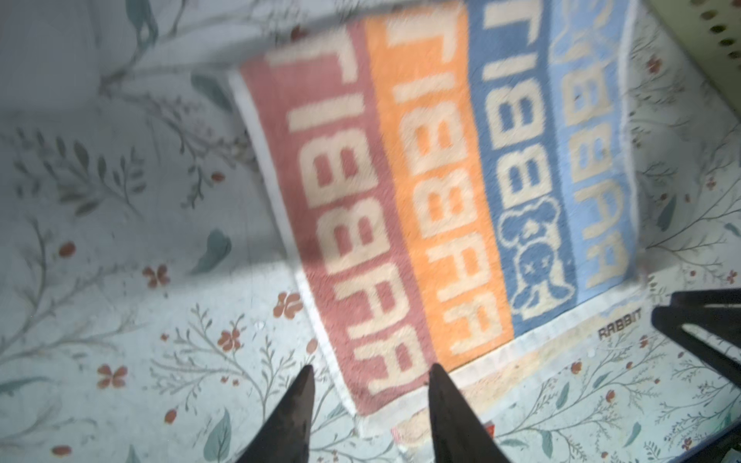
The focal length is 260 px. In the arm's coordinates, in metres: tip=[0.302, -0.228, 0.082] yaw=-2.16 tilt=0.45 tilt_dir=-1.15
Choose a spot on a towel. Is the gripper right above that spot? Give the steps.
Towel: pixel (436, 122)
Spot straight below the gripper: (339, 308)
Error right in the picture ≈ 0.060 m
Error up in the picture ≈ 0.107 m
Picture right, in the arm's axes = (cos(yaw), sin(yaw)) = (cos(-2.16), sin(-2.16)) = (-0.556, -0.831)
Picture up, in the arm's axes = (-sin(yaw), cos(yaw)) = (0.831, -0.556)
Move = error right · picture right + error up · picture up = 0.060 · (-0.556, -0.831) + 0.107 · (0.831, -0.556) = (0.056, -0.109) m
New position = tip + move = (0.302, -0.228) + (0.056, -0.109) = (0.358, -0.337) m
Length of the move = √(0.056² + (-0.109)²) = 0.123 m
Lined up (within 0.02 m)? 0.123 ≥ 0.02, so no
